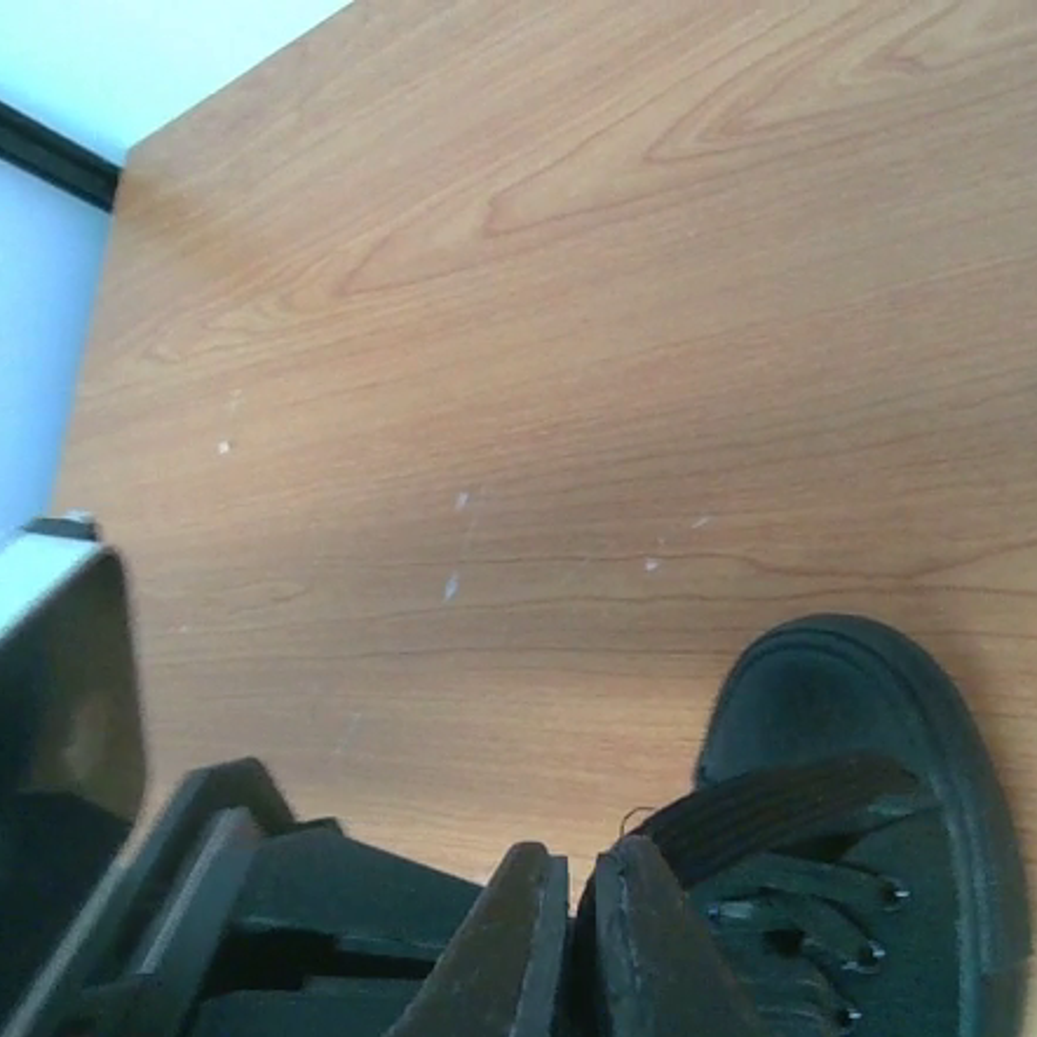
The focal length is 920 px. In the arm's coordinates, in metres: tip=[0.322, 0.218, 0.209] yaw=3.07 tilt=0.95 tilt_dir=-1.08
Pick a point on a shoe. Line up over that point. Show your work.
Shoe: pixel (873, 932)
Spot straight below the gripper: (995, 870)
Error right in the image: about -0.028 m
Error up in the image: about -0.015 m
Image right, in the arm's axes = (cos(yaw), sin(yaw)) = (cos(3.07), sin(3.07)) = (-0.997, 0.072)
Image up, in the arm's axes = (-sin(yaw), cos(yaw)) = (-0.072, -0.997)
Move = error right * image right + error up * image up = -0.028 * (-0.997, 0.072) + (-0.015) * (-0.072, -0.997) = (0.029, 0.013) m
Target = tip + move = (0.322, 0.218) + (0.029, 0.013) = (0.351, 0.231) m
Length of the move = sqrt(0.029^2 + 0.013^2) = 0.032 m
Lined up to begin with (within 0.02 m)? 0.032 >= 0.02, so no
